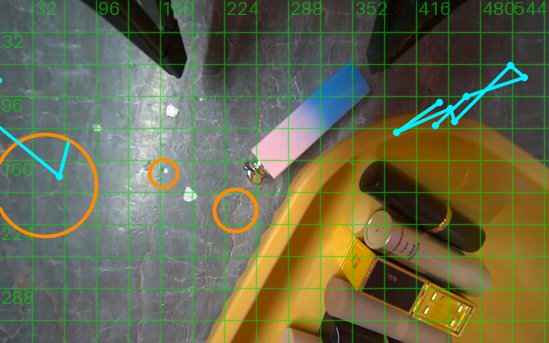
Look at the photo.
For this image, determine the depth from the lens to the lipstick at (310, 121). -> The lipstick at (310, 121) sits about 103 millimeters away.
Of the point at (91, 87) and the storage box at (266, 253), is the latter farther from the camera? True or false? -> False
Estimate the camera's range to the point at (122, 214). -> Its depth is about 121 millimeters.
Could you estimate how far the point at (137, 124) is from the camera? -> I'd say 115 millimeters.
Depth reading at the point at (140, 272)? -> I'd estimate 126 millimeters.
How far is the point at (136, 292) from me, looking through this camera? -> It's 128 millimeters away.
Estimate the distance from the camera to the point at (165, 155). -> Roughly 119 millimeters from the viewpoint.
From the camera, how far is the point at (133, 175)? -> 119 millimeters, roughly.
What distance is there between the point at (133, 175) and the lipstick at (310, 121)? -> Looks like 111 millimeters.
